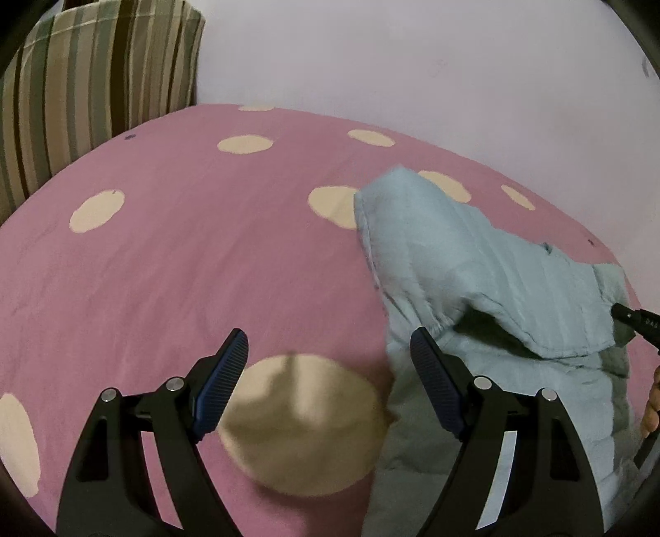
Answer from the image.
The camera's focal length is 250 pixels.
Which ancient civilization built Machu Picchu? Machu Picchu was built by the Inca in the 15th century.
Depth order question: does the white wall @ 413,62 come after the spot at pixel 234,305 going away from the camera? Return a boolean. True
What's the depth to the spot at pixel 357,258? 10 inches
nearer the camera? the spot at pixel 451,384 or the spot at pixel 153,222 The spot at pixel 451,384
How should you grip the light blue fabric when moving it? Gently pinch an edge and lift slowly
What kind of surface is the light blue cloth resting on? A bed-like surface with a pink cover
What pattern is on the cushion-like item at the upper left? Stripes in brown, beige and grey-green tones
